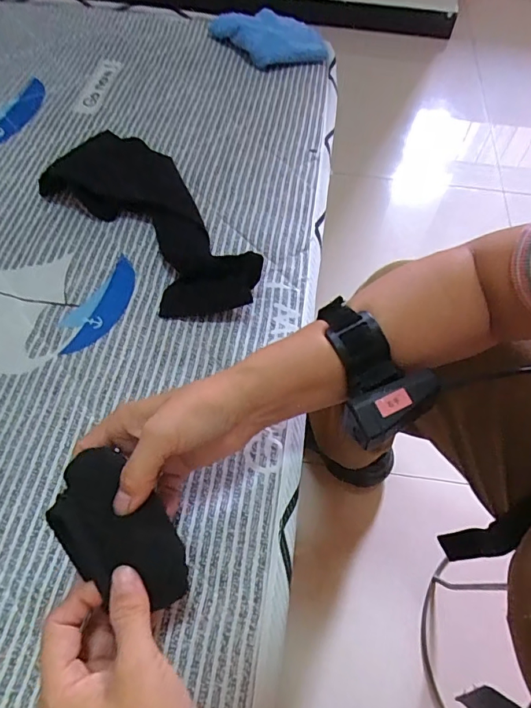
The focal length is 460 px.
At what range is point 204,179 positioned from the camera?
52.1 cm

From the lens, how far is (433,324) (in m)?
0.316

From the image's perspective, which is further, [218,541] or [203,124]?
[203,124]

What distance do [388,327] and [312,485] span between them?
0.519 meters

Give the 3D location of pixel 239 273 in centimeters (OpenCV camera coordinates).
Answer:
(-2.4, -7.3, 41.1)

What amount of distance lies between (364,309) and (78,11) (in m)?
0.747

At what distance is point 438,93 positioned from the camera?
1.762 m

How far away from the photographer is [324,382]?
31.3 cm

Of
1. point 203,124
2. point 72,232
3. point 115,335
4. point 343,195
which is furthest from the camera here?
point 343,195

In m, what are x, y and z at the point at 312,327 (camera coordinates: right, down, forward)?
(0.033, -0.019, 0.324)

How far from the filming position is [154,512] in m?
0.280

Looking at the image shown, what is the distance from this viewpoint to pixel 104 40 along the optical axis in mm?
690

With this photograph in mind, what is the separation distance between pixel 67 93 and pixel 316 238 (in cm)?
40.5

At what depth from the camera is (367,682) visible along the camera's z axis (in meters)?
0.675

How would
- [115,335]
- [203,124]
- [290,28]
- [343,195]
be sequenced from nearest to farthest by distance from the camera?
[115,335], [203,124], [290,28], [343,195]

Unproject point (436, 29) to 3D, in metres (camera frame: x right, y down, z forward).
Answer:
(0.701, -1.330, 1.876)

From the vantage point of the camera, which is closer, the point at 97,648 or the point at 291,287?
the point at 97,648

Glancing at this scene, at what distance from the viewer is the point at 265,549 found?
1.079 ft

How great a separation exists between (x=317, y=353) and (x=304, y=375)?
17mm

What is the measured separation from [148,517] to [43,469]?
0.127m

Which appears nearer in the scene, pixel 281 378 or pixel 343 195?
pixel 281 378

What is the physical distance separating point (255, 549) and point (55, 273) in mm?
321

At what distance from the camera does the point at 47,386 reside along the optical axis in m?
0.388
